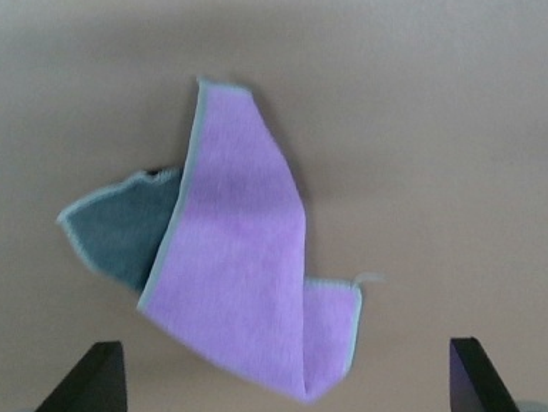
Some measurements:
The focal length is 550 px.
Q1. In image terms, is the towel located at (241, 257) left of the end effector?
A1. Yes

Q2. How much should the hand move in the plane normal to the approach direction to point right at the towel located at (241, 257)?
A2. Left by 1.8 inches, down by 1.7 inches

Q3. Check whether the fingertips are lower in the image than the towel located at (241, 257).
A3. Yes

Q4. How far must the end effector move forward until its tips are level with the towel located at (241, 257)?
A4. Approximately 8.6 inches

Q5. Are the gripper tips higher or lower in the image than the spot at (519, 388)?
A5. Higher

